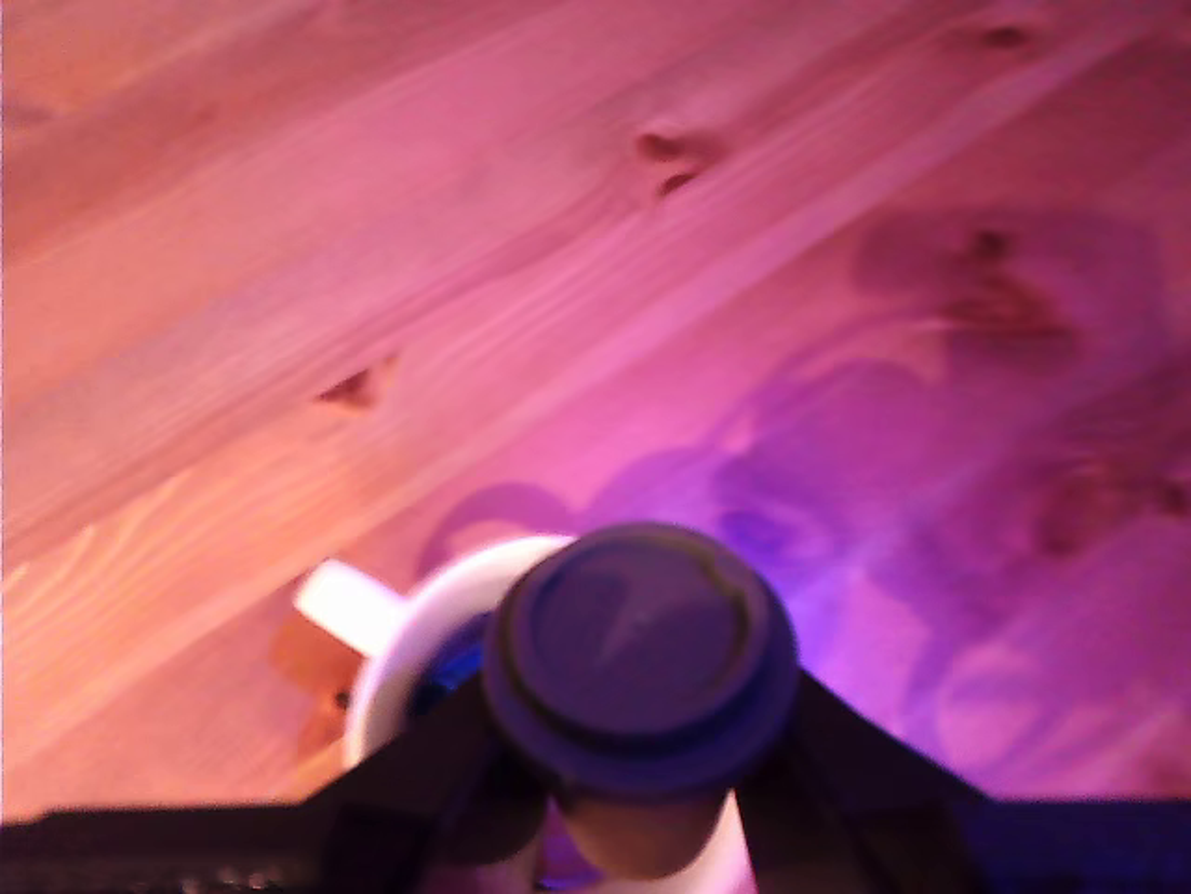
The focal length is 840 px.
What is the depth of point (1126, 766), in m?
0.258
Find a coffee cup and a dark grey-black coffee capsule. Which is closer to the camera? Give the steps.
Coffee cup: pixel (402, 643), depth ≈ 17.3 cm
Dark grey-black coffee capsule: pixel (642, 650), depth ≈ 8.7 cm
Compare the depths: 8.7 < 17.3
Closer: dark grey-black coffee capsule
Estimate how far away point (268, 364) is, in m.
0.271
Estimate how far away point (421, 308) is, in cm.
28.3
